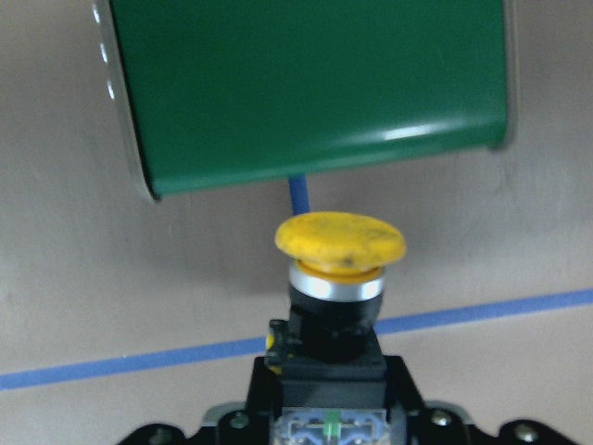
Operator: Ranking point (325, 139) and point (181, 214) by distance from the camera, which comes out farther?
Robot: Point (181, 214).
Operator: Ranking point (193, 44) and point (482, 358) by distance from the camera, which comes out farther?
Robot: Point (482, 358).
Operator: Ranking point (303, 47) and point (87, 77) by distance from the camera, which comes out farther?
Robot: Point (87, 77).
